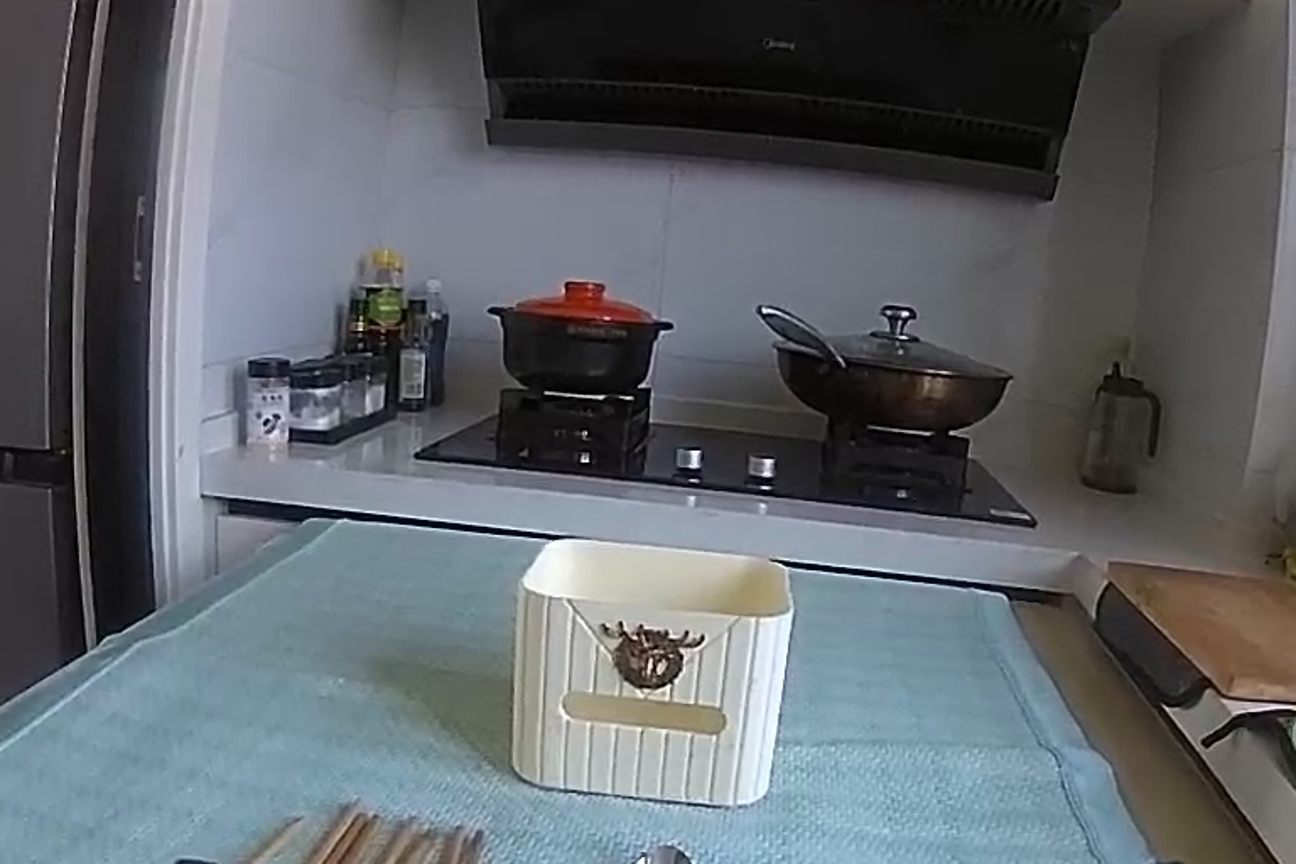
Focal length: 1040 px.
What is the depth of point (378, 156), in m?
1.564
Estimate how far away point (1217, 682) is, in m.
0.689
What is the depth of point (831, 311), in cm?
160.5
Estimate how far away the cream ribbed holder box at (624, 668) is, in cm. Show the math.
Real span ≈ 15.8 cm
Opposite edges: (515, 657), (783, 686)
Span in the image = √((783 - 515)² + (686 - 657)²) = 270 px
Distance from the camera = focal length × real span / span in the image = 1040 × 15.8 / 270 = 60.9 cm
